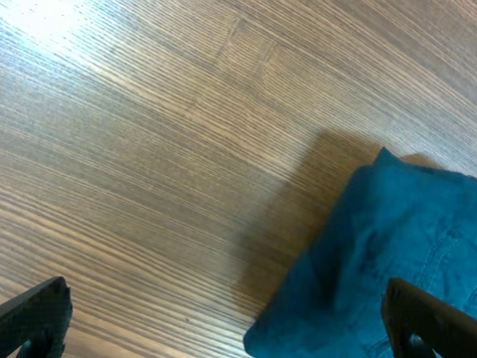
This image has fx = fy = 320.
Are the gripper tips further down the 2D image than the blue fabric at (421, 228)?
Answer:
Yes.
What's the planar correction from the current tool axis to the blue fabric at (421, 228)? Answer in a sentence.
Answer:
The alignment correction needed for the blue fabric at (421, 228) in the gripper's own frame is 16.3 centimeters right and 8.4 centimeters down.
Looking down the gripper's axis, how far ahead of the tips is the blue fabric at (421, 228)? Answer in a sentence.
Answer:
To be level with the blue fabric, the gripper must still advance 15.5 centimeters.
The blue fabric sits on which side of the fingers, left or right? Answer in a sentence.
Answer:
With the gripper as reference, the blue fabric sits to the right.
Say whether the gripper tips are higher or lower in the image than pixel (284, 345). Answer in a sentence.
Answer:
In the image, the gripper tips appear higher than pixel (284, 345).
